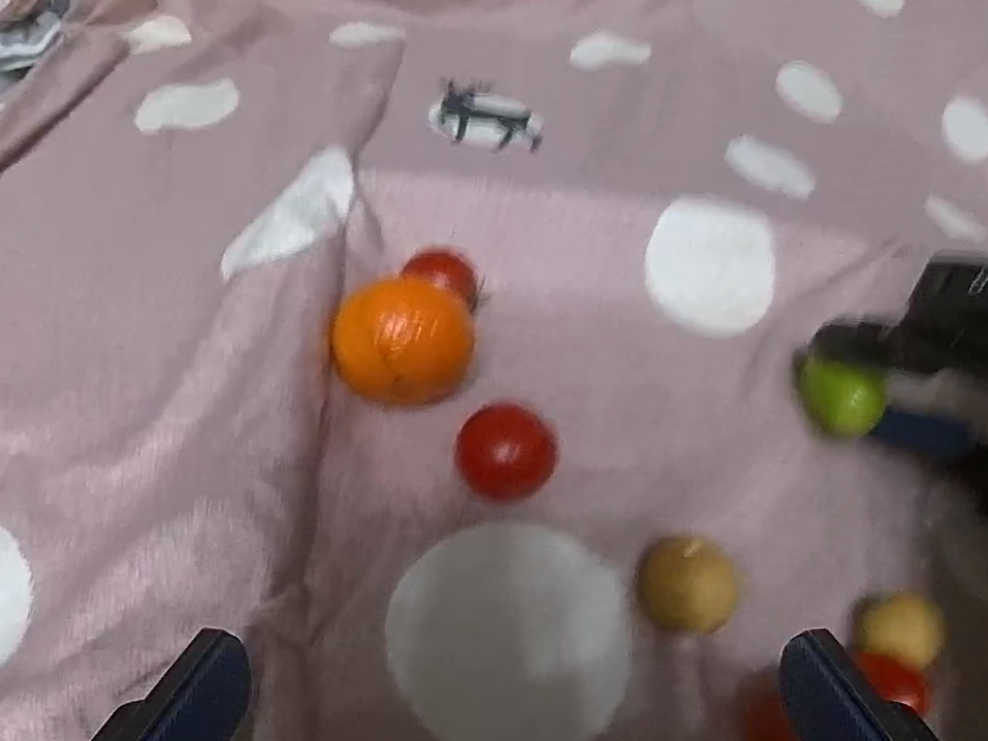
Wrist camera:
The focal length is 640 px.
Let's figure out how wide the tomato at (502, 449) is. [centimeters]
3.0 centimeters
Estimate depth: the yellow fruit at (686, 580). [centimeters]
16.3 centimeters
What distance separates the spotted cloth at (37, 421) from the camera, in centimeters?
17.2 centimeters
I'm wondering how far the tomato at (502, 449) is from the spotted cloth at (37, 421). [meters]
0.159 meters
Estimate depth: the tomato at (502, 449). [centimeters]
17.7 centimeters
